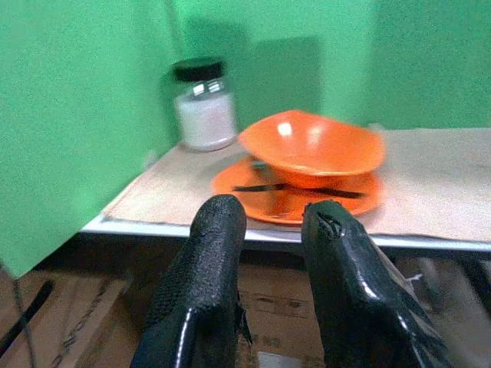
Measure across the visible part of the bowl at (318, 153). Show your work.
True span ≈ 18.4 cm
Endpoints: (240, 134), (375, 168)
Span in pixels = sqrt((375 - 240)^2 + (168 - 134)^2) = 139 px
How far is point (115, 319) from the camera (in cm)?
52.8
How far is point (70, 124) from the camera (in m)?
0.396
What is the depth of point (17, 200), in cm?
33.8
